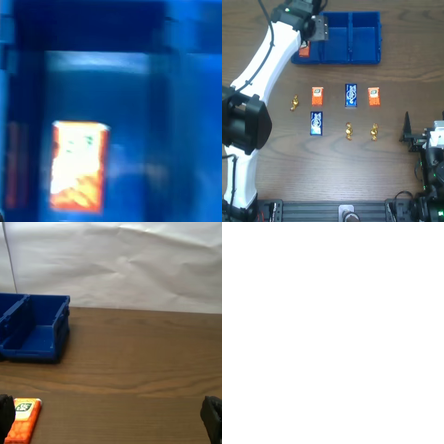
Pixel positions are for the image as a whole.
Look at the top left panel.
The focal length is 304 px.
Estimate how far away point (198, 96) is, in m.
0.24
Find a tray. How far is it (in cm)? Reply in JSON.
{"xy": [92, 5], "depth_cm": 17.6}
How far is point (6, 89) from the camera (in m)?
0.16
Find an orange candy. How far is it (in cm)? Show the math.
Location: (78, 166)
Edge pixels: (75, 210), (81, 122)
Apparent span = sqrt((81 - 75)^2 + (210 - 122)^2) = 88 px
Physical span ≈ 6.5 cm
Distance from the camera = focal length * physical span / apparent span = 304 * 6.5 / 88 = 22.5 cm
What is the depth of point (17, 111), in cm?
17.8
